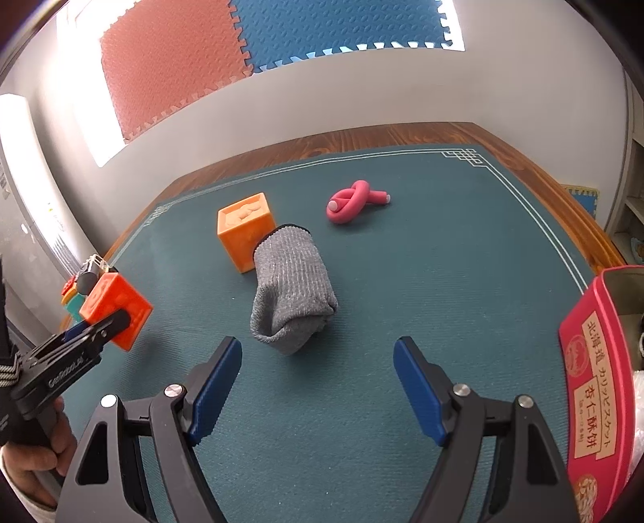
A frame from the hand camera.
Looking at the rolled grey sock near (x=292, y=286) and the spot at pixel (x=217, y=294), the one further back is the spot at pixel (x=217, y=294).
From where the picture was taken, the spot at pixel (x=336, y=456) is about 11.8 centimetres away.
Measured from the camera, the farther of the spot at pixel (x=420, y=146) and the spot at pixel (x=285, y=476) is the spot at pixel (x=420, y=146).
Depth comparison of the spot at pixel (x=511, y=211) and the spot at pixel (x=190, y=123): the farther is the spot at pixel (x=190, y=123).
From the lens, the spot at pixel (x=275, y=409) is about 14.8 centimetres away.
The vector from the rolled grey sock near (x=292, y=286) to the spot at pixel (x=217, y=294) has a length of 13.0 centimetres.
